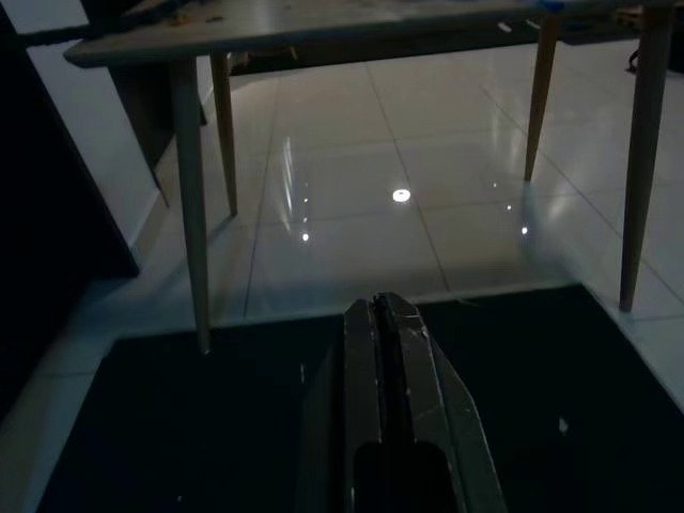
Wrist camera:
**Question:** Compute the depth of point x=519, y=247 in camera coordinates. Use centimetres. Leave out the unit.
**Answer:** 128.3

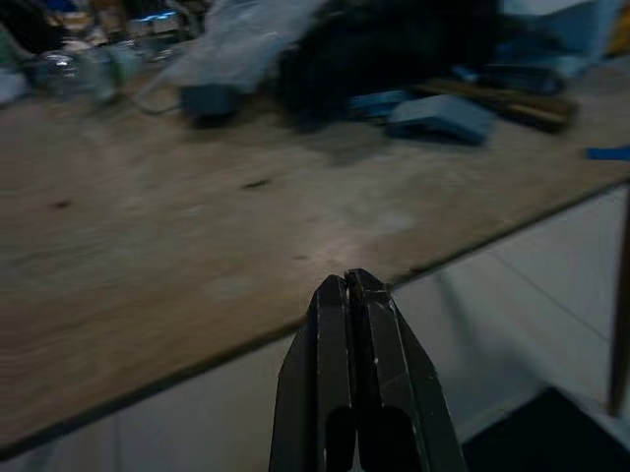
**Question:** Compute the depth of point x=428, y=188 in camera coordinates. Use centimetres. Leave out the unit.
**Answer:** 27.3

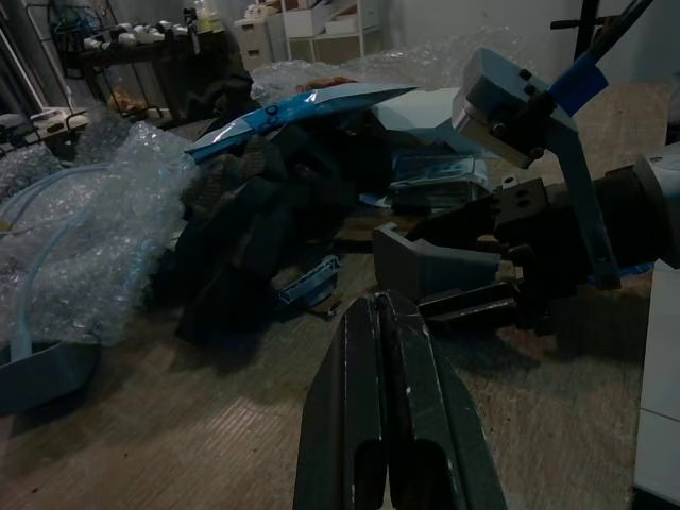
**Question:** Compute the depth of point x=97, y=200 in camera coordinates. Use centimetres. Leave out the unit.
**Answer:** 24.6

